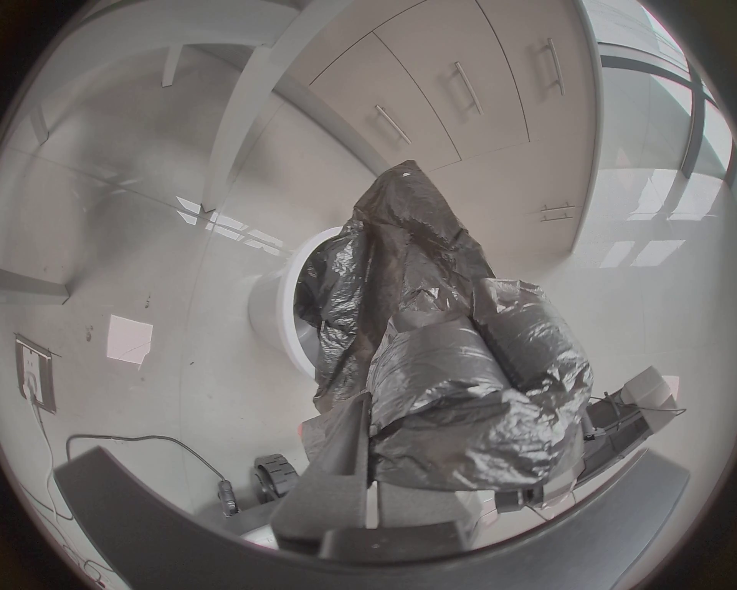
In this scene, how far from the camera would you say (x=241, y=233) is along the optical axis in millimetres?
368

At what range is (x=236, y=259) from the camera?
1.184 ft

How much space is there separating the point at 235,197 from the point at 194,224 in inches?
4.20

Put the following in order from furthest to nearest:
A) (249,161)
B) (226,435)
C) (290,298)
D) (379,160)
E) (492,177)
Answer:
(379,160)
(492,177)
(249,161)
(226,435)
(290,298)

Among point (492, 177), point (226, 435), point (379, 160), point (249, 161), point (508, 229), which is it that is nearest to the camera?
point (226, 435)

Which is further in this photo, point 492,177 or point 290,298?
point 492,177

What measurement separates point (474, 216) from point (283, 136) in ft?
2.61

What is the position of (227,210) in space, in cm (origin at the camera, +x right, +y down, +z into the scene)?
(-29.7, -17.9, 34.3)

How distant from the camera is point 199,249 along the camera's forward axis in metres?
0.30

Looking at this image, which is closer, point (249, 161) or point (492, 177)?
point (249, 161)

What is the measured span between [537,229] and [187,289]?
4.126 ft

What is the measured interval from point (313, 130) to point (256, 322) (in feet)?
1.95

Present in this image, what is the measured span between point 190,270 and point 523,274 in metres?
1.40

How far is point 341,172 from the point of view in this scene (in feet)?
1.94

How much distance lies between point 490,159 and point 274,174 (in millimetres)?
637

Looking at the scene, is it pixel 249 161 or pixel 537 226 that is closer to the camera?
pixel 249 161

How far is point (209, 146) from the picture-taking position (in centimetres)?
29.7

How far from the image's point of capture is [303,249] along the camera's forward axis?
218mm

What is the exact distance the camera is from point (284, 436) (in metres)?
0.41

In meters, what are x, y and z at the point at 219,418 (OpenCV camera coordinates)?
(-0.302, 0.249, 0.304)

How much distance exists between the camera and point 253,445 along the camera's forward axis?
0.35 metres

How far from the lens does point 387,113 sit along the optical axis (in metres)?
0.42

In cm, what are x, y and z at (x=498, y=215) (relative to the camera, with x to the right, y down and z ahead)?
(56.6, -34.9, 73.5)
